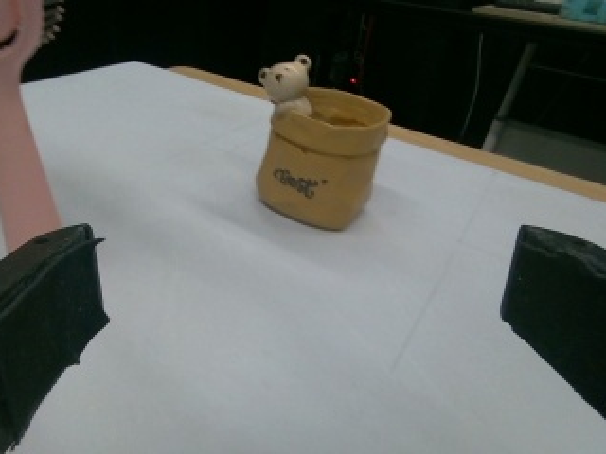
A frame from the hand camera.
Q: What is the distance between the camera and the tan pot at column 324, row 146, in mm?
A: roughly 252 millimetres
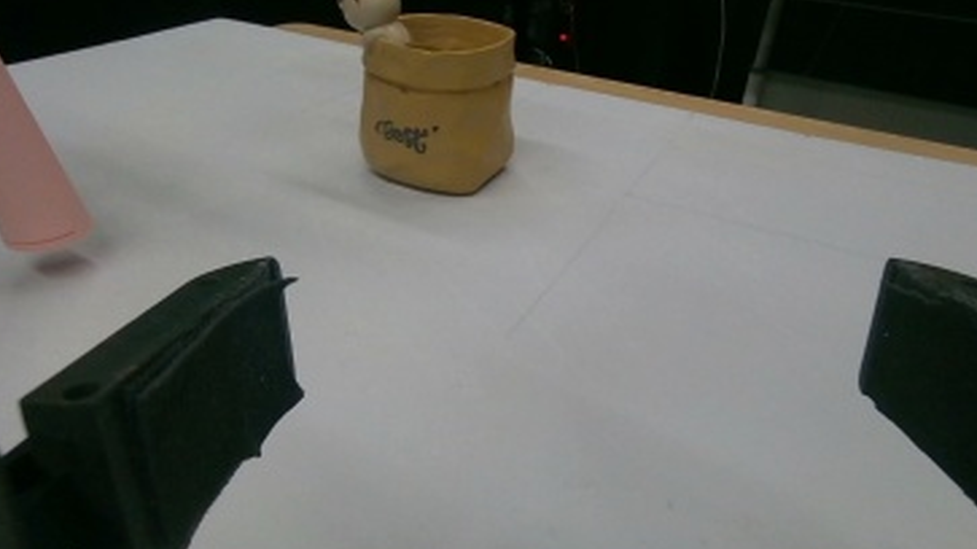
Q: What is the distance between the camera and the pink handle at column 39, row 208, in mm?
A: roughly 232 millimetres
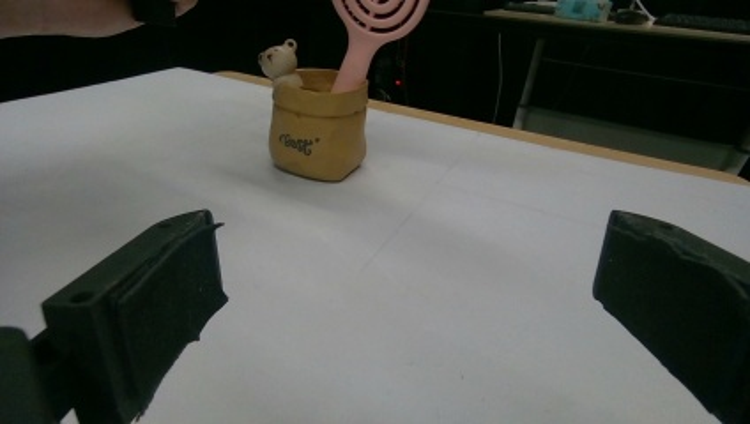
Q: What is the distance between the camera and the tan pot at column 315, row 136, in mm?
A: roughly 302 millimetres
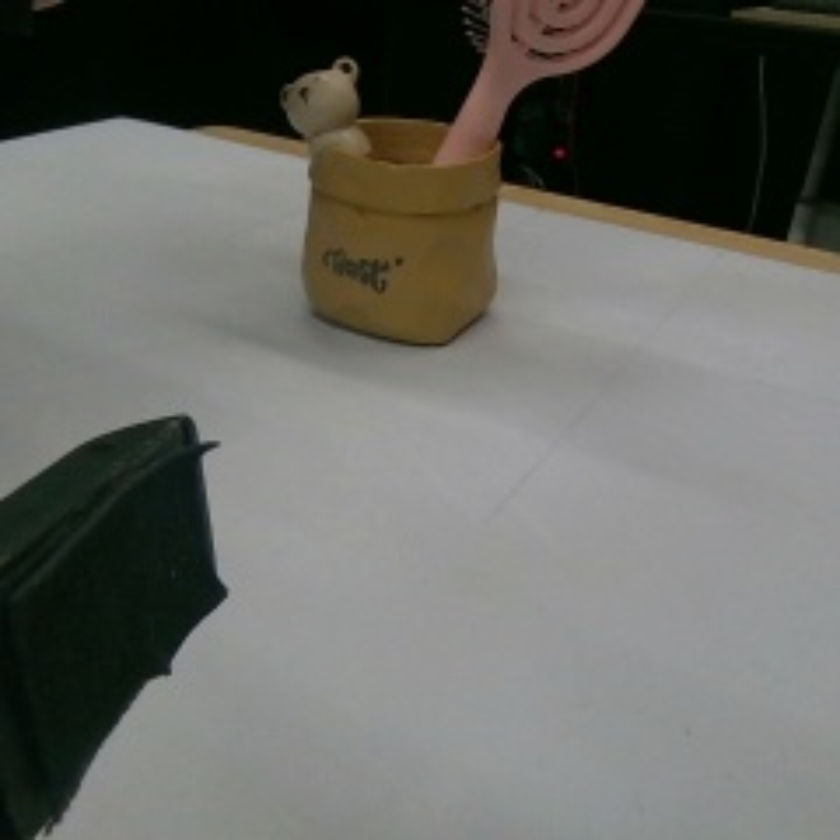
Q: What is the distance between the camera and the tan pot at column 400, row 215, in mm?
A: roughly 291 millimetres
